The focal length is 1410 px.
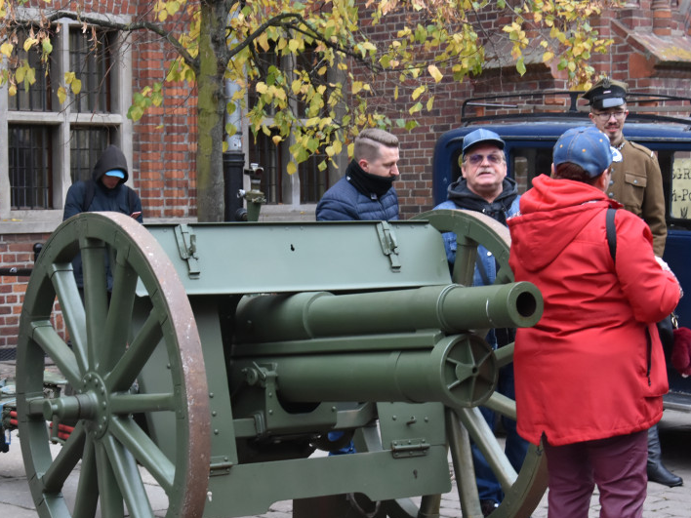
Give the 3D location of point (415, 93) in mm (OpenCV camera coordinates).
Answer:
(433, -1030, 8765)

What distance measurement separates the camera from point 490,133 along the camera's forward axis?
20.8 ft

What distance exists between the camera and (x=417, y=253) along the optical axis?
569 cm

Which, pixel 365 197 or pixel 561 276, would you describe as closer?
pixel 561 276

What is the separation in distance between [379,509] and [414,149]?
897cm

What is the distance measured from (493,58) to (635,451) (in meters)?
8.81

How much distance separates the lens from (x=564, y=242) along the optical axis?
4402 mm

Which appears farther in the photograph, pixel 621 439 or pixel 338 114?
pixel 338 114

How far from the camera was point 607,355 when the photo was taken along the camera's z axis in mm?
4363

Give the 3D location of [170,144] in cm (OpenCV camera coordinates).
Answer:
(-162, -105, 1299)

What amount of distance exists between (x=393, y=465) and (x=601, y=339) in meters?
1.37

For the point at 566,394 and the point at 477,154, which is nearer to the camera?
the point at 566,394

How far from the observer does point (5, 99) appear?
11.9 meters

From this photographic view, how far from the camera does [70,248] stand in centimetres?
524

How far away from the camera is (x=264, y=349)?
5254 millimetres

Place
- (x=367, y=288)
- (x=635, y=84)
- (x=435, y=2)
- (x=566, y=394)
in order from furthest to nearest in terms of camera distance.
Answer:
(x=635, y=84) → (x=435, y=2) → (x=367, y=288) → (x=566, y=394)

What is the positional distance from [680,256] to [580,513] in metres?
3.66

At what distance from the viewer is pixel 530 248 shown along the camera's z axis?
448 cm

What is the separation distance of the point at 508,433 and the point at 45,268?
2.15m

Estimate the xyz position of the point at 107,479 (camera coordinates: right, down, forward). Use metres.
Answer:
(-0.84, 0.78, 4.99)

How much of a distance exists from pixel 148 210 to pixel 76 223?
25.6ft

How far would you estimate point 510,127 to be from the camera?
8881mm

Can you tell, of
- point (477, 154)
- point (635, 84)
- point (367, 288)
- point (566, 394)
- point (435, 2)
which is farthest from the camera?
point (635, 84)
